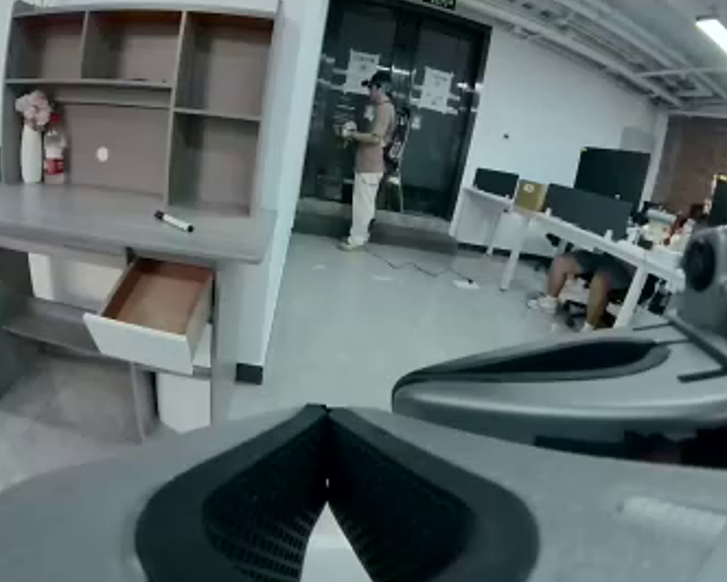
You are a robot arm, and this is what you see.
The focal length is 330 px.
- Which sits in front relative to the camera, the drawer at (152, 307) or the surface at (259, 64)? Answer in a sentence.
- The drawer at (152, 307) is nearer.
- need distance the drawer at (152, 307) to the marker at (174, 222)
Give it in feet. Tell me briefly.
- Somewhere around 0.7 feet.
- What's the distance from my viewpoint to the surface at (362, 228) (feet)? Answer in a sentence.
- I'd say 9.7 feet.
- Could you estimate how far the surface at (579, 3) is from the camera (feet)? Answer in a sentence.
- The camera is 7.0 feet from the surface at (579, 3).
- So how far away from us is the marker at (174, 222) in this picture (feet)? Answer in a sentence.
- I'd say 2.2 feet.
